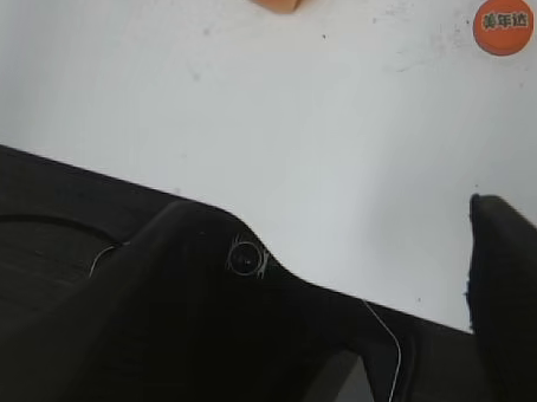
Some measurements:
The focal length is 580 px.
| jaw tip to the round orange plastic cap distance (inches) | 7.8 |
